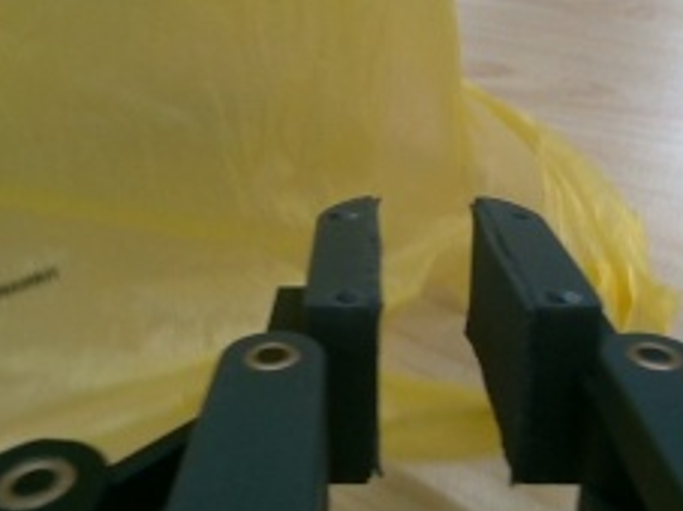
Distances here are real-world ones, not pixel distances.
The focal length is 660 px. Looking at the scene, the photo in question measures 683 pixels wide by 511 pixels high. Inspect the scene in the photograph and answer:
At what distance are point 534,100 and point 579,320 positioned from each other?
6.72 inches

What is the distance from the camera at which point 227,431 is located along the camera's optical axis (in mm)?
62

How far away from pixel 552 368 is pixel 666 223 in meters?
0.130

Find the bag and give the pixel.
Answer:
(109, 79)

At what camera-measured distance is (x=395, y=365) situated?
0.165 metres

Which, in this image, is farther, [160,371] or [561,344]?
[160,371]

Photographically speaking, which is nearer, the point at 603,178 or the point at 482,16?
the point at 603,178

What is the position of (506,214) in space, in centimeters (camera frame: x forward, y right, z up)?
(9.9, 2.5, 0.6)

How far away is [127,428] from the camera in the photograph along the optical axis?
0.524 ft

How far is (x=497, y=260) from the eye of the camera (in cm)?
8.8

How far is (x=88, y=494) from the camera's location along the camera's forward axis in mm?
58

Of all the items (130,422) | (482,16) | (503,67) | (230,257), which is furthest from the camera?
(482,16)

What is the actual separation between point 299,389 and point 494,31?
0.756 feet

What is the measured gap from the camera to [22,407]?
0.167 m

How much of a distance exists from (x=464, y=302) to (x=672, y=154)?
0.090m

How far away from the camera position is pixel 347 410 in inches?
3.21

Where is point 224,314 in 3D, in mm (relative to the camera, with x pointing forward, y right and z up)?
(176, -31, -15)

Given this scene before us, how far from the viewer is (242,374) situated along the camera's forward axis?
0.227 ft
